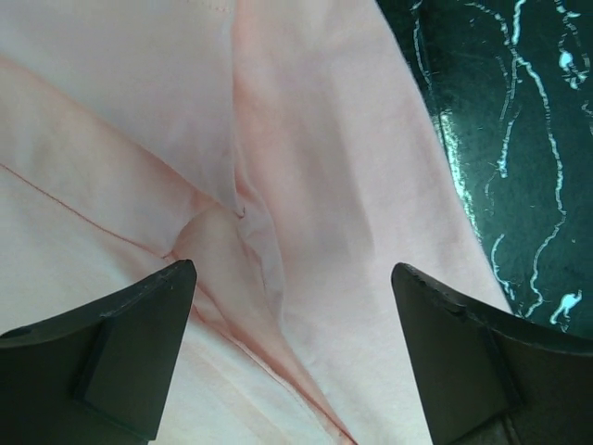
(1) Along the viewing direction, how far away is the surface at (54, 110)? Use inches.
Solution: 5.6 inches.
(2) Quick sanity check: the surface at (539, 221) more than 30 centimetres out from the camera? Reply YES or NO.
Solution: NO.
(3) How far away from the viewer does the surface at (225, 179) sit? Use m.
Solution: 0.146 metres.
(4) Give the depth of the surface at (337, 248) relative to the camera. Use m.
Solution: 0.168 metres.
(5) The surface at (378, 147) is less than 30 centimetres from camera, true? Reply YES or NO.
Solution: YES.
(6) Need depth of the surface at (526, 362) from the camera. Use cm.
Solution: 6.4 centimetres.
